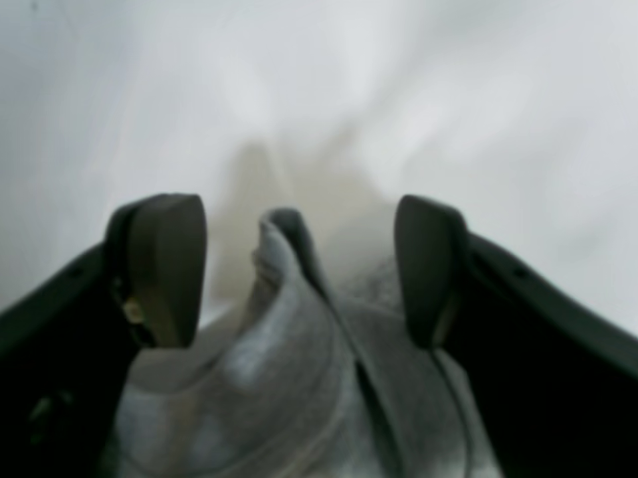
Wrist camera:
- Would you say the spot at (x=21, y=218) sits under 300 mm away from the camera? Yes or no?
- Yes.
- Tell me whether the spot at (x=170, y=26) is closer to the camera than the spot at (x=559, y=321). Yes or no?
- No.
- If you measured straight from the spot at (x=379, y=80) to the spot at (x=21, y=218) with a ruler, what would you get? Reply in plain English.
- In the real scene, the spot at (x=379, y=80) and the spot at (x=21, y=218) are separated by 165 mm, point to point.
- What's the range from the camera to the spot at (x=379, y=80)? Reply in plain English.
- In camera coordinates, the spot at (x=379, y=80) has a depth of 163 mm.
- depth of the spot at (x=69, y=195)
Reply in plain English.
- The distance between the lens and the spot at (x=69, y=195) is 149 mm.
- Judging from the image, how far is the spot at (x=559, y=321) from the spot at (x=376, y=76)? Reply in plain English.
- The real-world distance between the spot at (x=559, y=321) and the spot at (x=376, y=76) is approximately 132 mm.
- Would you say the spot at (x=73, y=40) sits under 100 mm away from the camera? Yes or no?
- No.
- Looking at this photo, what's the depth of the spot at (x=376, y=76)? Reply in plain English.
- The distance from the camera to the spot at (x=376, y=76) is 163 mm.
